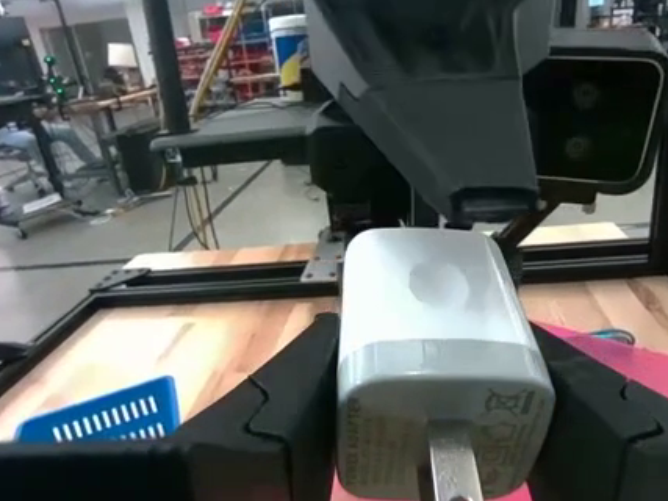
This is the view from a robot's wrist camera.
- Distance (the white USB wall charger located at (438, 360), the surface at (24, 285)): 337.6 centimeters.
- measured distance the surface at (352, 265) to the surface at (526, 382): 3.9 centimeters.
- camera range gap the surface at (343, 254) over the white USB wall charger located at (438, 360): 61.8 centimeters.
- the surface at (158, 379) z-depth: 42.8 centimeters.
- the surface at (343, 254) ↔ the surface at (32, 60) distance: 389.0 centimeters.
